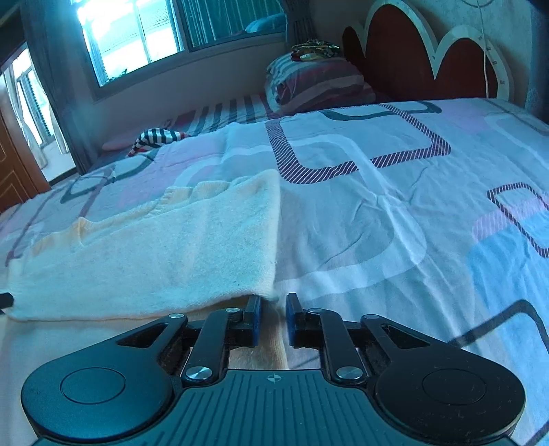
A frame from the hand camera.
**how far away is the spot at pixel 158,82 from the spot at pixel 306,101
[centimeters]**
119.9 cm

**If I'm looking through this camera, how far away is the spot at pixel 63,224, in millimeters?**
326 mm

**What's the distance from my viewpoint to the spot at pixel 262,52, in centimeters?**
151.2 cm

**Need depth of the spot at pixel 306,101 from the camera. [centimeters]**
113.5 cm

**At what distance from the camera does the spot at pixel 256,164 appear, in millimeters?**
319 mm

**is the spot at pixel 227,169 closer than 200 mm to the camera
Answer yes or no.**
No

